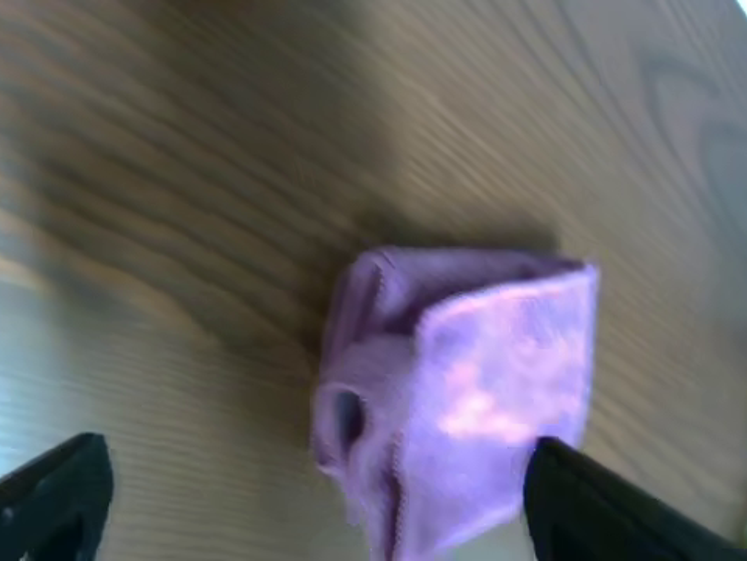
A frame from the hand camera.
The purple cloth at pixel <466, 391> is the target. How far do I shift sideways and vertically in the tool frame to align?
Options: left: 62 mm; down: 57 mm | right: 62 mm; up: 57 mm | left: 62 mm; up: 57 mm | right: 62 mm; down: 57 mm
right: 62 mm; down: 57 mm

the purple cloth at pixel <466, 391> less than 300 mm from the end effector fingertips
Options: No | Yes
Yes

